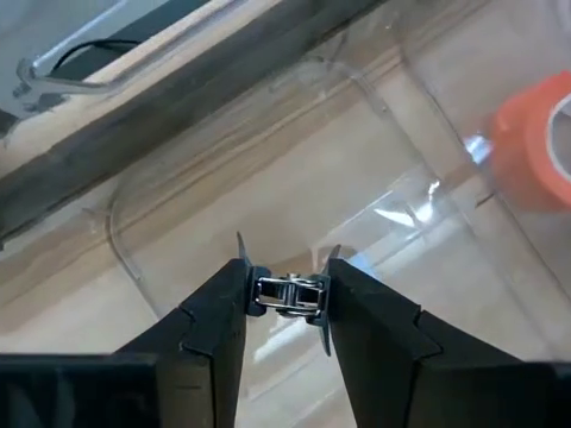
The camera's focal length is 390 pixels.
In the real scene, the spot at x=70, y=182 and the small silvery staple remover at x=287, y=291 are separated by 12.3 cm, point to point.
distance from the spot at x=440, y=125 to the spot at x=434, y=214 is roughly 4.4 cm
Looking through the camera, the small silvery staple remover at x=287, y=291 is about 9.7 cm away.
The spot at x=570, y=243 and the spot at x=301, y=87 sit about 15.3 cm from each other.
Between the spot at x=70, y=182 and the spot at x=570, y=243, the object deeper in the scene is the spot at x=570, y=243.
